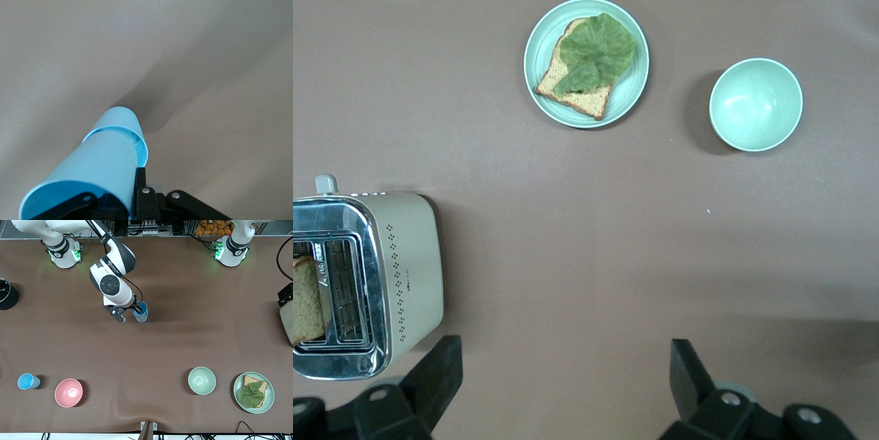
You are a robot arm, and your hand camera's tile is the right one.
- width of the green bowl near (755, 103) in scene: 5.3 in
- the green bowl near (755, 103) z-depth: 22.1 in
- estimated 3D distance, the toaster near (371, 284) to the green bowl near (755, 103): 24.5 in
